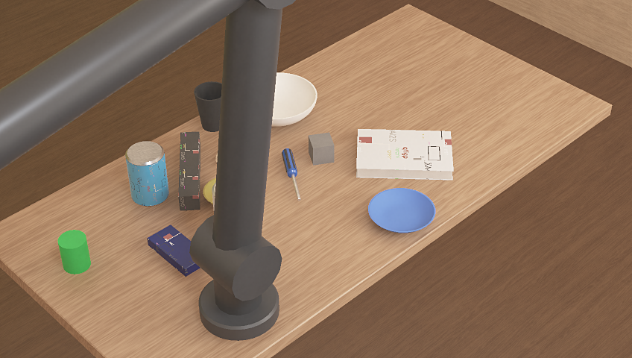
- the can near <147, 173> depth: 2.1 m
- the book near <404, 154> distance from viewpoint: 2.2 m
- sensor-to-cup near <209, 104> distance: 2.3 m
- more distant of the spot at pixel <544, 5> / the box near <174, 249>: the spot at pixel <544, 5>
